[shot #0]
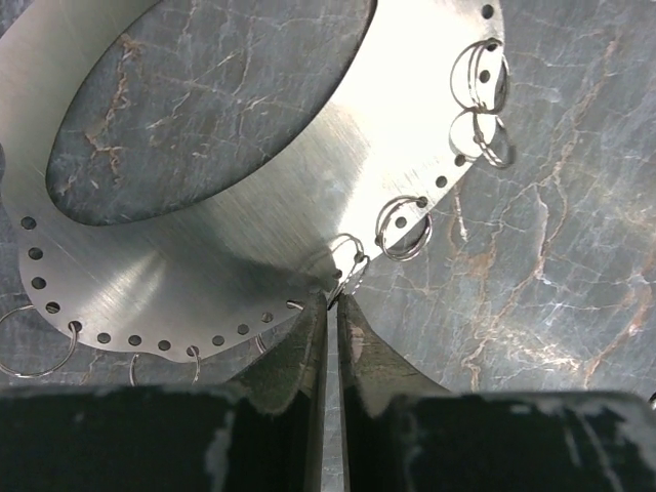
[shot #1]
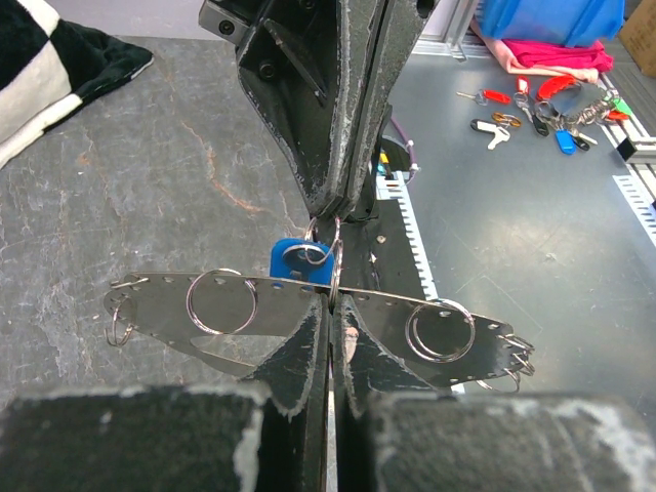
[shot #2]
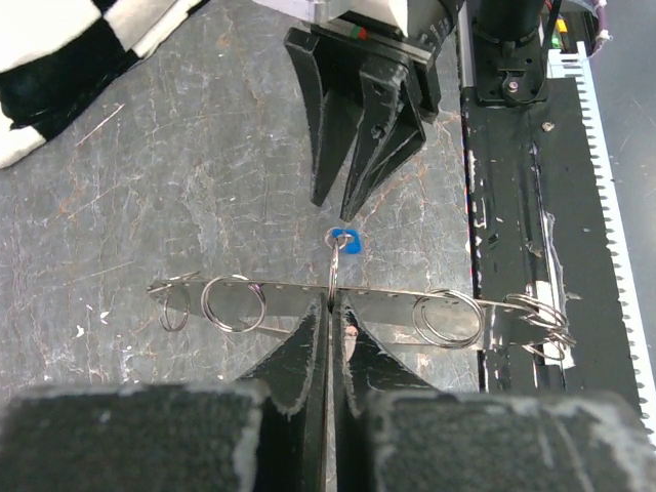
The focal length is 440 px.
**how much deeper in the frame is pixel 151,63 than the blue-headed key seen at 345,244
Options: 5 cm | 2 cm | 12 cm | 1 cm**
12 cm

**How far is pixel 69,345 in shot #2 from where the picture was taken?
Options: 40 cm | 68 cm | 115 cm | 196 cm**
40 cm

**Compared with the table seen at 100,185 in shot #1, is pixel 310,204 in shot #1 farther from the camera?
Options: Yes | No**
No

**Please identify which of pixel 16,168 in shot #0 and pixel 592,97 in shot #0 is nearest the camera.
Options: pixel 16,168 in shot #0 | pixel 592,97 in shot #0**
pixel 16,168 in shot #0

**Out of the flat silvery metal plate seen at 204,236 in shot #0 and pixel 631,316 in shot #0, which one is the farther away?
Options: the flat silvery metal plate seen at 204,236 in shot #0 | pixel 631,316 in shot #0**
pixel 631,316 in shot #0

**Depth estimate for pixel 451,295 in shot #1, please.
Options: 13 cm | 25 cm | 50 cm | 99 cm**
50 cm

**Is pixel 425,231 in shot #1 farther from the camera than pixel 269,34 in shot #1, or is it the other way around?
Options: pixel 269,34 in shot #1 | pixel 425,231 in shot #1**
pixel 425,231 in shot #1

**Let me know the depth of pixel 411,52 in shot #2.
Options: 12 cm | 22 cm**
22 cm

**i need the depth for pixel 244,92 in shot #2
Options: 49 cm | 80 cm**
49 cm

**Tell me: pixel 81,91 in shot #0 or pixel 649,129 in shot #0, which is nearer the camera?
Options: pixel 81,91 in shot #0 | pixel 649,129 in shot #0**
pixel 81,91 in shot #0

